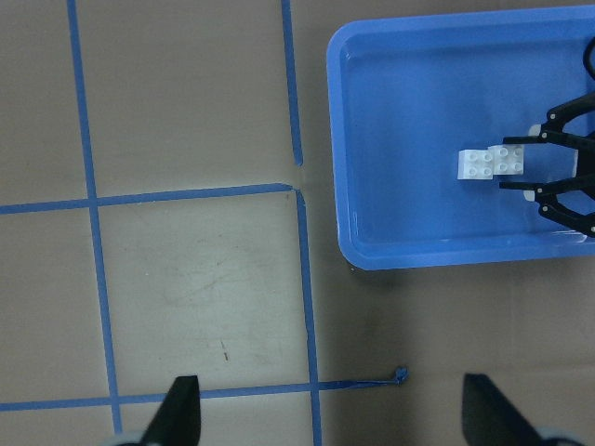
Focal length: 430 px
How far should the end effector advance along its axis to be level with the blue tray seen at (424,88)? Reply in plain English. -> The fingertips would draw even with the blue tray seen at (424,88) after a forward move of 347mm.
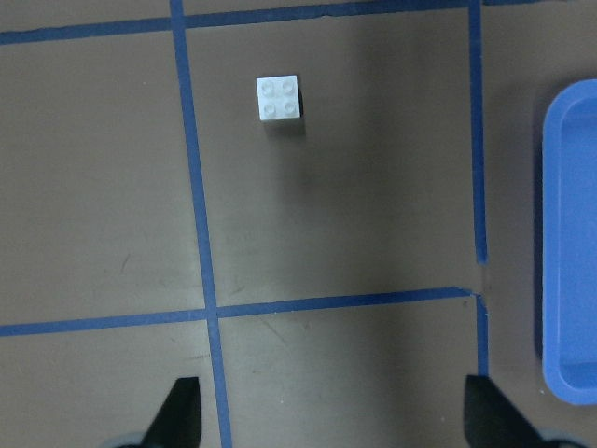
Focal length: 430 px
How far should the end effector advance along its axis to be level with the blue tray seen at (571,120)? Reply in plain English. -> The fingertips would draw even with the blue tray seen at (571,120) after a forward move of 200mm.
